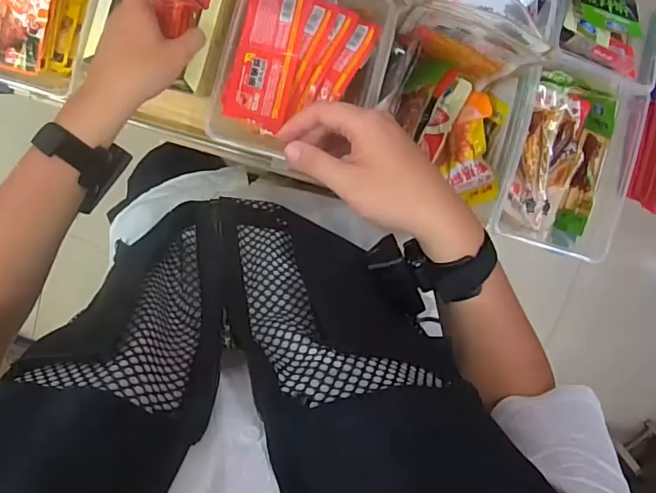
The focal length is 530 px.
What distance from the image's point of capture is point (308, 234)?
1.418ft

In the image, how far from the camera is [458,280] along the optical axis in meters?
0.392

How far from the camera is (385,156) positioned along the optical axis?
1.206 ft

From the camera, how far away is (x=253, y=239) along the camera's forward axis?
392 mm

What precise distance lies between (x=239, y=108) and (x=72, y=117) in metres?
0.176

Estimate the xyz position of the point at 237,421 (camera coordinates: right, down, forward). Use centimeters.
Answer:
(-4.1, 9.0, 25.8)

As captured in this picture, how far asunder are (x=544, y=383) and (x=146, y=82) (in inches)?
16.77

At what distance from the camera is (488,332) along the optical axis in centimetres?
40.2

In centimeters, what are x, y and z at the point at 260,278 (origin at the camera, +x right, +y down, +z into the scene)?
(-4.5, 2.2, 36.1)

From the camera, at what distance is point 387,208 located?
36.7cm

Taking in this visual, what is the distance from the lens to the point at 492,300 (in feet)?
1.317

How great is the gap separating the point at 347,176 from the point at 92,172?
0.202 metres

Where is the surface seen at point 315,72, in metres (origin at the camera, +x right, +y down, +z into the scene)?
(-0.009, -0.169, 0.505)

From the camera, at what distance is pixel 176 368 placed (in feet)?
0.903

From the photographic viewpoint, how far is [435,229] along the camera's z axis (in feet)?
1.227
